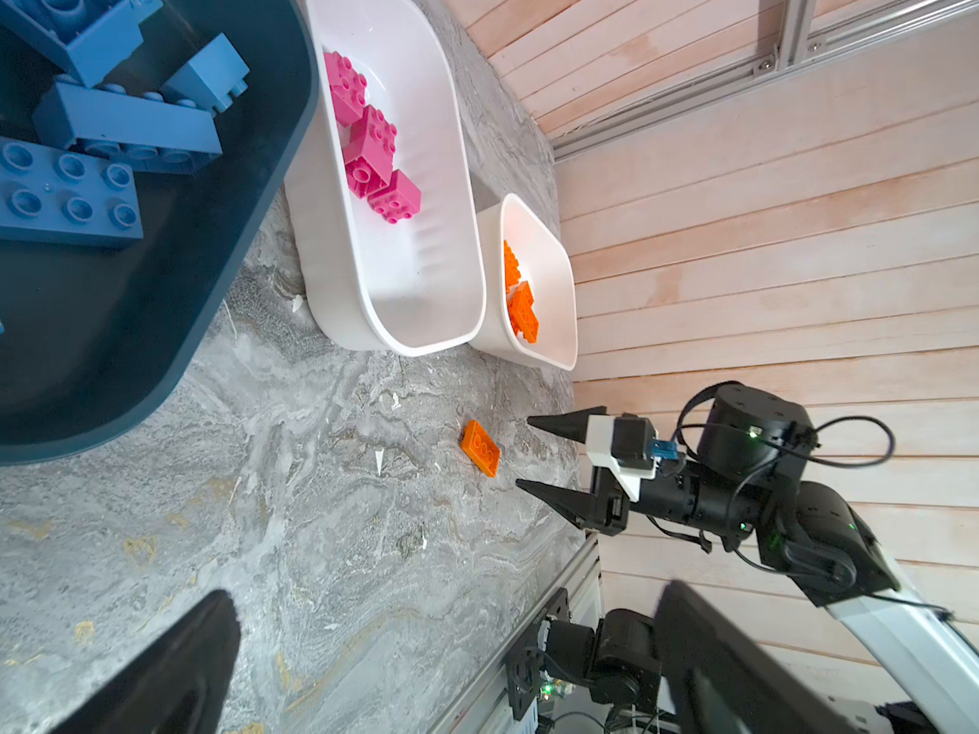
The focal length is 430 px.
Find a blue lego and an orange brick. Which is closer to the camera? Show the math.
Blue lego: pixel (6, 188), depth: about 15.9 cm
Orange brick: pixel (481, 449), depth: about 46.4 cm
Depths: 15.9 < 46.4
Closer to the camera: blue lego
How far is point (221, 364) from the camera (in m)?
0.245
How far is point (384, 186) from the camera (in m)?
0.336
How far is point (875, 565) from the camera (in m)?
0.335
